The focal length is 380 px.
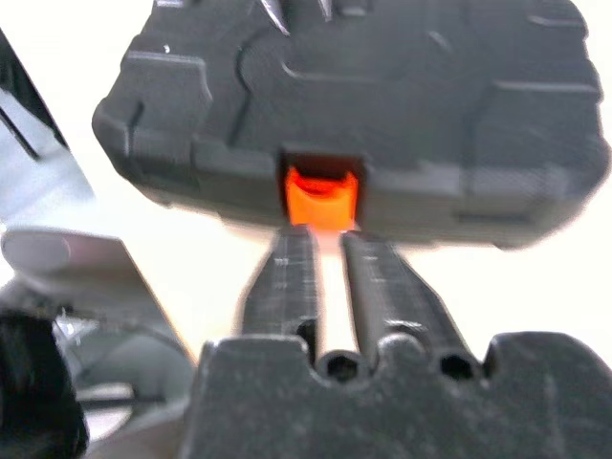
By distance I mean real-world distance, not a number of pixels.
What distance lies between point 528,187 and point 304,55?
113mm

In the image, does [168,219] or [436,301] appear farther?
[168,219]

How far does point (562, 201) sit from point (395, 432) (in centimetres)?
13.8

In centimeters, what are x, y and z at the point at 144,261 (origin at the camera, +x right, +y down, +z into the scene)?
(-8.8, 2.0, 21.2)

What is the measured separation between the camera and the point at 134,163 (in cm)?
17.5

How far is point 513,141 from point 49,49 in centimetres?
34.7

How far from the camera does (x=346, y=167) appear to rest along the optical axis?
6.18 inches

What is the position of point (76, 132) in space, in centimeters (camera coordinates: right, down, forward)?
(-15.5, -6.4, 26.0)

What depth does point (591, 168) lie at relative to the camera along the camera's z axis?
14.6cm

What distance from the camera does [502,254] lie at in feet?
0.63

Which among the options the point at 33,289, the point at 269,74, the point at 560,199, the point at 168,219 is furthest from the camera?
the point at 33,289

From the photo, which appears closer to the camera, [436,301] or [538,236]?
[436,301]

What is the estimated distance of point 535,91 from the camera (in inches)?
6.42

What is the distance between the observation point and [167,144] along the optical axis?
0.549ft

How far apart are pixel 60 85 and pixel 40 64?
3.6cm

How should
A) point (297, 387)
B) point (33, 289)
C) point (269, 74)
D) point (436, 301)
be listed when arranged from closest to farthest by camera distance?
point (297, 387), point (436, 301), point (269, 74), point (33, 289)

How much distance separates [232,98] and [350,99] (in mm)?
53

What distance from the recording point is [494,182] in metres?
0.15

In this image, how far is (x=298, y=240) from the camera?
0.09 m

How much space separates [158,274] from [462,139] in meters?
0.17

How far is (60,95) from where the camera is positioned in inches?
11.06

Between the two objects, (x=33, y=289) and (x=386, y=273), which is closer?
(x=386, y=273)

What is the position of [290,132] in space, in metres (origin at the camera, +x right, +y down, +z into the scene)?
(-0.005, -0.040, 0.161)
